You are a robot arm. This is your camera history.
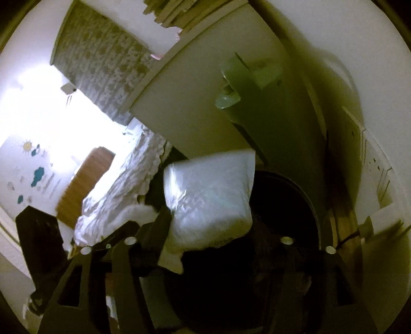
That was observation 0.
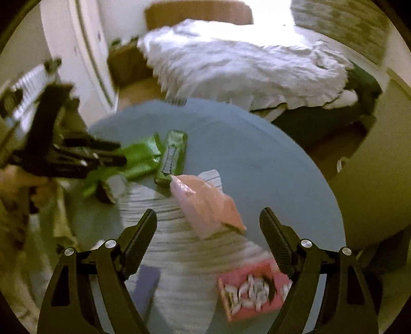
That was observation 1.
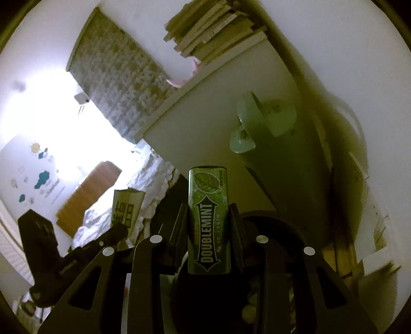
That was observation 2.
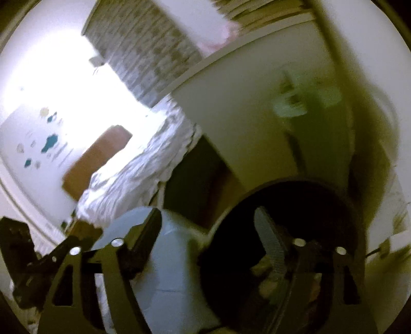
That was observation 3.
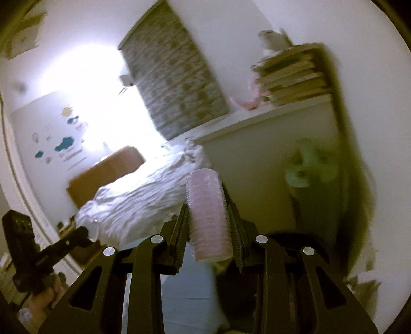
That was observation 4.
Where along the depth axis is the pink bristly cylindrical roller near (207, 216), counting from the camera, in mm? Roughly 112 millimeters.
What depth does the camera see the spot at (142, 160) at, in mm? Roughly 2981 millimeters.
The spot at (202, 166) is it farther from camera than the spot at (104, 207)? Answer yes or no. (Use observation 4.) No.
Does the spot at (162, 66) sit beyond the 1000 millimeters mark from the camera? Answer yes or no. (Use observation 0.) No.
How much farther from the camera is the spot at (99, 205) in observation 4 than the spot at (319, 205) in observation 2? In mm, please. 1487 millimeters.
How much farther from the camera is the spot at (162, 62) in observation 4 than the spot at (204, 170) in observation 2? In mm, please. 1659 millimeters.
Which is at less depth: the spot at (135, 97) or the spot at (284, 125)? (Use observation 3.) The spot at (284, 125).
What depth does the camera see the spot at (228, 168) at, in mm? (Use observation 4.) Roughly 729 millimeters.
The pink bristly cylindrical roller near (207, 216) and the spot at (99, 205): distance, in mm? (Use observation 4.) Roughly 2376 millimeters.
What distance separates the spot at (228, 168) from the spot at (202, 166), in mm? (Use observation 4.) Roughly 548 millimeters.
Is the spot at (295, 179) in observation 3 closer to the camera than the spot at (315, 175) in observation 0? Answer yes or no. Yes.
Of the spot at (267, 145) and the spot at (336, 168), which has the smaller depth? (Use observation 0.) The spot at (267, 145).
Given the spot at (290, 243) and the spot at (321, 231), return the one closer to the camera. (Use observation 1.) The spot at (290, 243).
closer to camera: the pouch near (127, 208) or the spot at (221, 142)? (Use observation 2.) The pouch near (127, 208).
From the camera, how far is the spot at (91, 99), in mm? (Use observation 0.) Roughly 1787 millimeters.
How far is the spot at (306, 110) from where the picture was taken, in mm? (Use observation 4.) Roughly 447 millimeters.
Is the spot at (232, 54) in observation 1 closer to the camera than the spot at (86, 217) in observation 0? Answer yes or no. Yes.
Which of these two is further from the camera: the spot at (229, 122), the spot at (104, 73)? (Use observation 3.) The spot at (104, 73).
